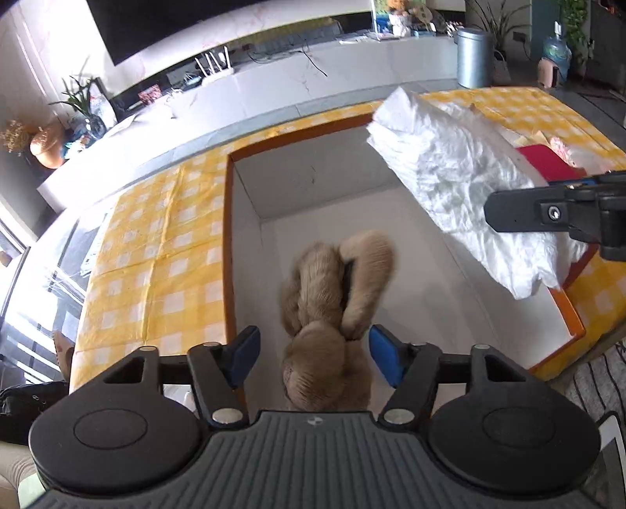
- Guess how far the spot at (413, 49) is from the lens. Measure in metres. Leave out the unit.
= 1.4
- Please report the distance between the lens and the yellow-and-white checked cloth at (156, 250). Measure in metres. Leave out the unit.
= 0.4
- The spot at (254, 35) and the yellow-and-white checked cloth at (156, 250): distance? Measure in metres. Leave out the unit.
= 1.7
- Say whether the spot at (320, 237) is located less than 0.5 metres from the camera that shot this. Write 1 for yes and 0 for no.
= 1
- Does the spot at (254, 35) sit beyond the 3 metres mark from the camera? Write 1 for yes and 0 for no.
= 0
